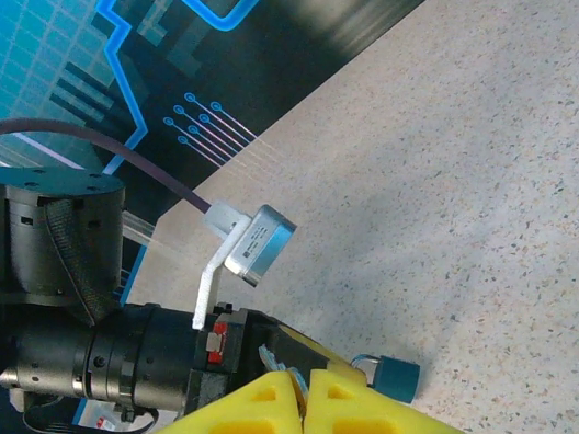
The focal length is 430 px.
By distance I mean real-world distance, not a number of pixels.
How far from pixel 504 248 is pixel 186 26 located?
518 millimetres

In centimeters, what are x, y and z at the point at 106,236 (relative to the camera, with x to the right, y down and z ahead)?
(-9.4, 1.0, 22.1)

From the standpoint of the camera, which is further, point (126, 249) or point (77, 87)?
point (126, 249)

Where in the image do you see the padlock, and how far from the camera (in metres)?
(397, 378), 0.254 metres

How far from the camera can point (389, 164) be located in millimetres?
409

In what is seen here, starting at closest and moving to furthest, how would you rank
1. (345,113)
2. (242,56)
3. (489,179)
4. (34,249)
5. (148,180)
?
1. (34,249)
2. (489,179)
3. (345,113)
4. (242,56)
5. (148,180)

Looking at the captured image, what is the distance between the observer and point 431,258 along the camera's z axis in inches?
12.26

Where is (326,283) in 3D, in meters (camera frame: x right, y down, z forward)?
(0.034, 0.061, 0.392)

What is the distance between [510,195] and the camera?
0.938ft

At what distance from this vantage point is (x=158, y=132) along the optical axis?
772mm

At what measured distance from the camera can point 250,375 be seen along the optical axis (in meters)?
0.22

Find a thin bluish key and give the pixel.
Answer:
(296, 378)

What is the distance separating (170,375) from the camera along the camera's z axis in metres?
0.22

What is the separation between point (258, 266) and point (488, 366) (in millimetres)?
143

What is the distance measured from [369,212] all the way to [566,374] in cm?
21.8

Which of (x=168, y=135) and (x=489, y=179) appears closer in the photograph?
(x=489, y=179)

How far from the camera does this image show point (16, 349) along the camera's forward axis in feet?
0.72

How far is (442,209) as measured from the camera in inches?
12.88

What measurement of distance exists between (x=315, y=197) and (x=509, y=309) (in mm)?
271
